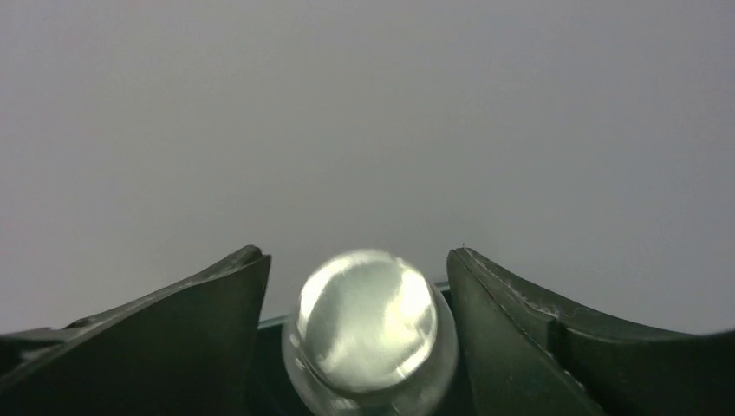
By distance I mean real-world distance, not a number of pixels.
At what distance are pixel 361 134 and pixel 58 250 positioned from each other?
0.30 m

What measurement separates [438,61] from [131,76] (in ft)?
0.76

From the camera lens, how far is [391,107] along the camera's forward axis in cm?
26.9

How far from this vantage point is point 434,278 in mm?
316

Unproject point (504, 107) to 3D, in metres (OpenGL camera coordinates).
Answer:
(0.097, 0.069, -0.259)

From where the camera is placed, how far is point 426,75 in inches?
10.20

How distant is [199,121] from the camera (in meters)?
0.29

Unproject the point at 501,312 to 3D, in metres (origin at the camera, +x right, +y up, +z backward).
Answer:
(0.034, -0.026, -0.093)

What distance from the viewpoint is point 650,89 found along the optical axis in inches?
9.62

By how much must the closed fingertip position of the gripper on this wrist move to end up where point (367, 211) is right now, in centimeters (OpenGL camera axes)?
(0.5, 1.5, -15.1)

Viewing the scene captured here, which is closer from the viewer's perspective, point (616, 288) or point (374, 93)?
point (374, 93)

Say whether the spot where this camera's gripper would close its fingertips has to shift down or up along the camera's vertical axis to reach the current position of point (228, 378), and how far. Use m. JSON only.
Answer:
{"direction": "down", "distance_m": 0.031}

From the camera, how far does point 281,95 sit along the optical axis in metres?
0.28

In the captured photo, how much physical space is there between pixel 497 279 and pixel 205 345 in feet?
0.26

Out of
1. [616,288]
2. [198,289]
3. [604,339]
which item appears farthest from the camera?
[616,288]

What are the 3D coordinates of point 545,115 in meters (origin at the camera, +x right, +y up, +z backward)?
(0.125, 0.063, -0.258)

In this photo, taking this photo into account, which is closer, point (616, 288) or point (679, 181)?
point (679, 181)

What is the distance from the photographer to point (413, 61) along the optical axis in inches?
10.12

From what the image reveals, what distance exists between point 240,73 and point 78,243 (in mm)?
225

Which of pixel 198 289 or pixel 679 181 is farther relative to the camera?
pixel 679 181

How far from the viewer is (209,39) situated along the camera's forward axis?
271mm

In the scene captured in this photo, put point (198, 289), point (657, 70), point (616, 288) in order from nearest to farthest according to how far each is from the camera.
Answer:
point (198, 289) → point (657, 70) → point (616, 288)

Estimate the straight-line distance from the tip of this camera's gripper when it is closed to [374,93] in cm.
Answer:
15.4

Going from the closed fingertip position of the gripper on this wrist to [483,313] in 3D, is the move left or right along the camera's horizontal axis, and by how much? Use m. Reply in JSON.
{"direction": "right", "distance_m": 0.037}

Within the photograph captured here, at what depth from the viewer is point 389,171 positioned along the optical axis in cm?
28.5

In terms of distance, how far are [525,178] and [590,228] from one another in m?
0.07

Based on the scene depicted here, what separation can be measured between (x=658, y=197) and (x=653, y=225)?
2.3 centimetres
